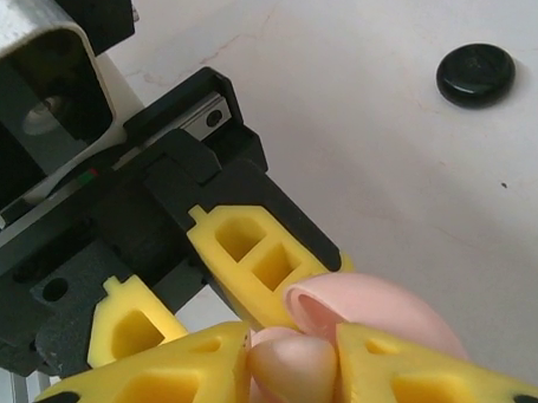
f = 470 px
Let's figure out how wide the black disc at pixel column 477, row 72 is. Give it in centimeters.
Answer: about 4.8 cm
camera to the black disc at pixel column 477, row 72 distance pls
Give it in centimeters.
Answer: about 29.8 cm
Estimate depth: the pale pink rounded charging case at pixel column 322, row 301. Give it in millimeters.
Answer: about 93 mm
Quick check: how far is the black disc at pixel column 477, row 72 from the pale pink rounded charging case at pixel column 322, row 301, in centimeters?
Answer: about 25.3 cm
